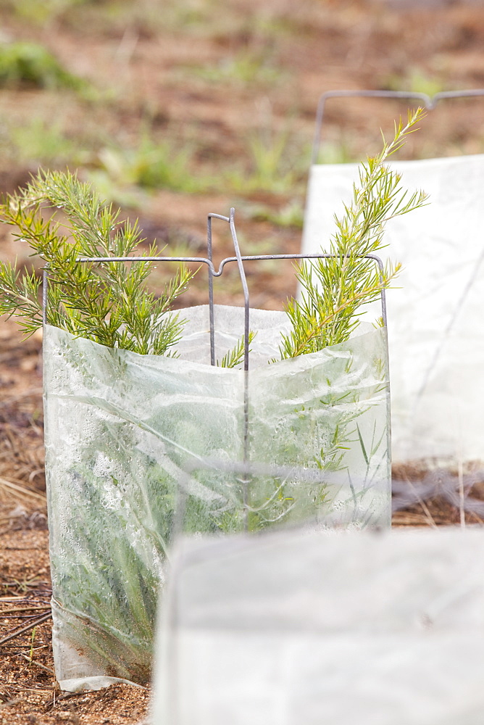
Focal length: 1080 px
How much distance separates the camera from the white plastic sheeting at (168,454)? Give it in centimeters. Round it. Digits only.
87
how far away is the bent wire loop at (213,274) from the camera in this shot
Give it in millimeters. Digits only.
883
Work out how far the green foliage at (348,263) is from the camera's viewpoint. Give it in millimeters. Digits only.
869
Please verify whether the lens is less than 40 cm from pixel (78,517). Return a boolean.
false
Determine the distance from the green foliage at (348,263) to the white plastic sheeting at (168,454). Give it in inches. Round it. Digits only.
8
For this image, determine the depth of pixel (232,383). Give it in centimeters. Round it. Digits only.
84
